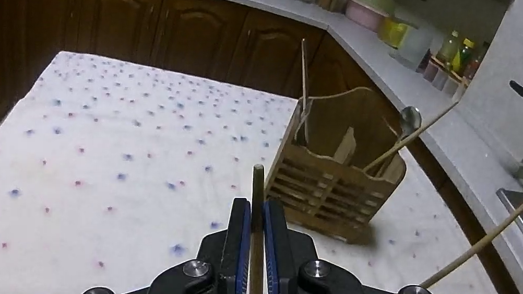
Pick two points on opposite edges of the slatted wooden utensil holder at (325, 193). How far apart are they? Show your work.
Physical size ≈ 19.1 cm
Edges: (314, 230), (370, 89)
Apparent size = √((370 − 314)² + (230 − 89)²) = 152 px
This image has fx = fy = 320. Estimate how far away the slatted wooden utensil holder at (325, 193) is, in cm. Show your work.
Depth = focal length × physical size ÷ apparent size = 320 × 19.1 ÷ 152 = 40.2 cm
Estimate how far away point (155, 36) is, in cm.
128.2
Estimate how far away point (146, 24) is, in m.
1.247
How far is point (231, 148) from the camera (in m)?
0.497
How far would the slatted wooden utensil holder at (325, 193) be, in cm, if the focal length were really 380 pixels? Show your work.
Depth = focal length × physical size ÷ apparent size = 380 × 19.1 ÷ 152 = 47.8 cm
